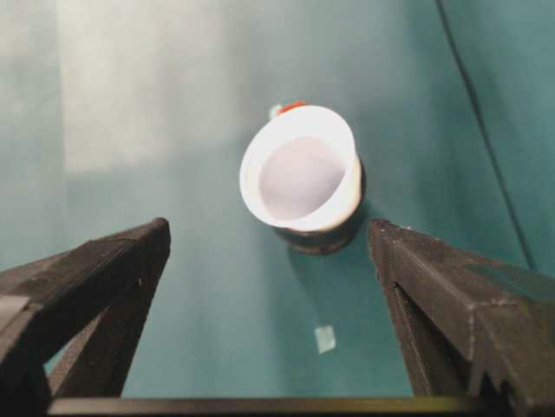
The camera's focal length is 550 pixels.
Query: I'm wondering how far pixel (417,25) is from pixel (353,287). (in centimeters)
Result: approx. 23.5 cm
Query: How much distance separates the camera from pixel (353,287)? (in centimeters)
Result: approx. 39.5 cm
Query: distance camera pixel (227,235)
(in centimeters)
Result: approx. 42.2 cm
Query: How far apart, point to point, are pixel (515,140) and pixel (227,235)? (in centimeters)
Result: approx. 23.4 cm
